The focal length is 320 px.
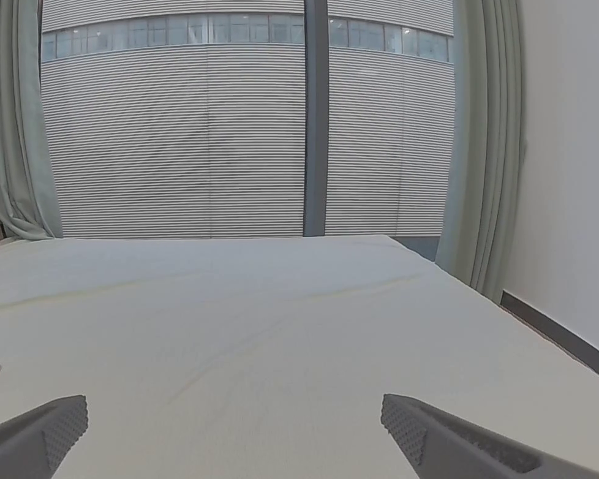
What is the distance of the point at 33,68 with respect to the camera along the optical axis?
3.317 ft

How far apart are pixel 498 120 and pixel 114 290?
1791 millimetres

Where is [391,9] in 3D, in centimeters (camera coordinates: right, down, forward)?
(50.6, -113.0, 138.7)

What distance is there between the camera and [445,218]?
1.584 meters

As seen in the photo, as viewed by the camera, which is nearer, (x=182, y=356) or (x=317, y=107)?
(x=182, y=356)

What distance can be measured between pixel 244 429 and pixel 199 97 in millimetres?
1413

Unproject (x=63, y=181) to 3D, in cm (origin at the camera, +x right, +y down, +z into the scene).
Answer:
(-116.6, -29.8, 129.7)

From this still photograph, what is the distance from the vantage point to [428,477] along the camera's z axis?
0.076 metres

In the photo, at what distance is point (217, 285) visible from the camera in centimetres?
89.6

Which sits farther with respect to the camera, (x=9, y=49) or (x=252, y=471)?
(x=9, y=49)

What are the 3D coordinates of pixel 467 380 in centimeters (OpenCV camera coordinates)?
(32.4, 25.8, 55.0)

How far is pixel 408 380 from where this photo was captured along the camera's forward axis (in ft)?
1.814

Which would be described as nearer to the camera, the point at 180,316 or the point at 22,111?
the point at 180,316

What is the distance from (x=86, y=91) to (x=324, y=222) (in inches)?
52.62

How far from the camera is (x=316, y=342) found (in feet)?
2.158

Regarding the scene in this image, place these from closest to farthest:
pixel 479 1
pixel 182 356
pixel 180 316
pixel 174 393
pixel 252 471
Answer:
pixel 252 471 → pixel 174 393 → pixel 182 356 → pixel 180 316 → pixel 479 1

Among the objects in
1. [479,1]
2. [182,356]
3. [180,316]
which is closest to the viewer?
[182,356]

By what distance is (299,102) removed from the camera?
150.4 centimetres

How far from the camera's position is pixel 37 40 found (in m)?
0.993

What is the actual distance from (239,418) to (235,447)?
55 millimetres

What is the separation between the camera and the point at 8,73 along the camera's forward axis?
37.27 inches

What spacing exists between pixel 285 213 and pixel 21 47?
4.975 ft

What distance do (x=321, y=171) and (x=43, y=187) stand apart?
1328mm
